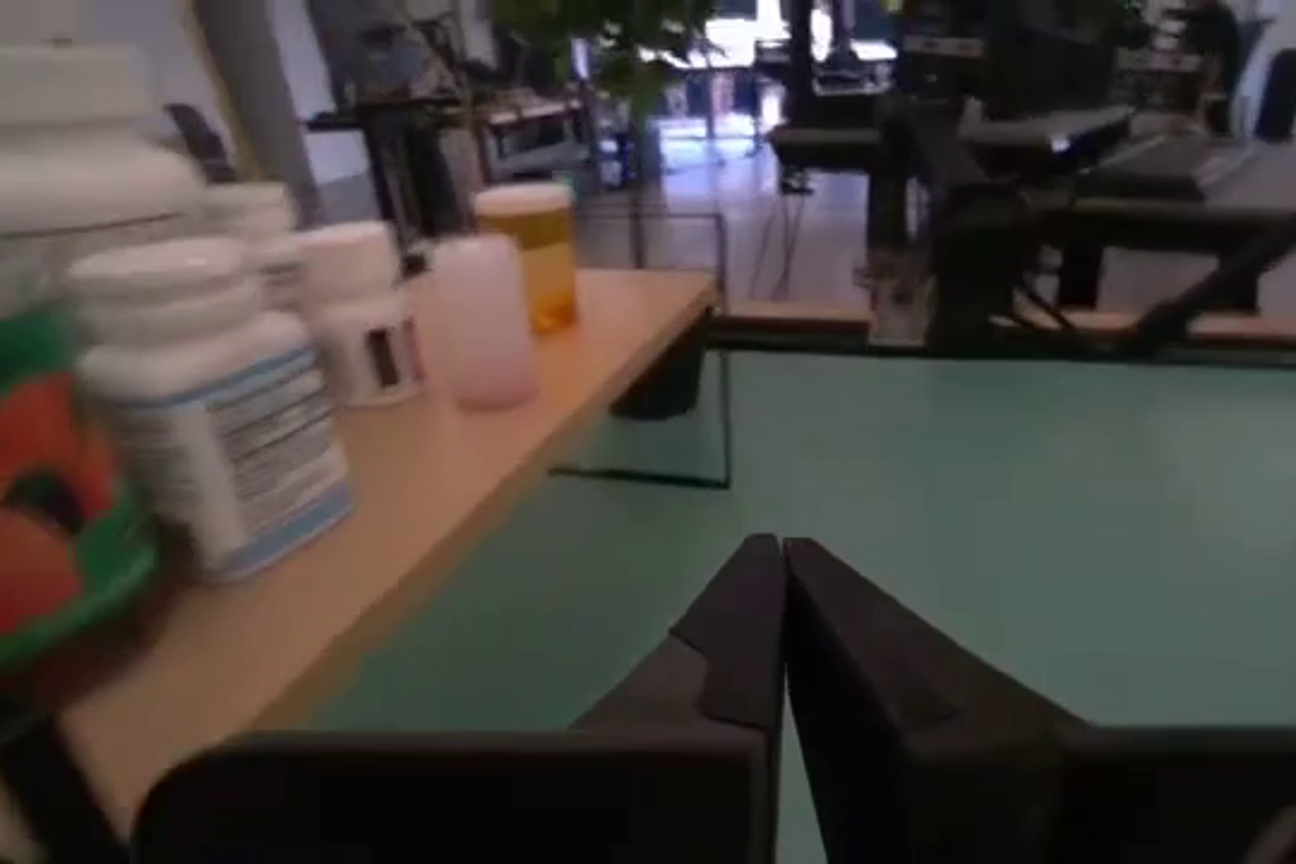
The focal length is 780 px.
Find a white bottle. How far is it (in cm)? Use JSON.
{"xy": [356, 298], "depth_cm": 30.1}
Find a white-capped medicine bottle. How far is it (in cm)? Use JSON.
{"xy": [250, 207], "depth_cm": 28.9}
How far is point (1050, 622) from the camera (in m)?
0.386
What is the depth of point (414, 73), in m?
4.187
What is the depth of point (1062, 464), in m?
0.522
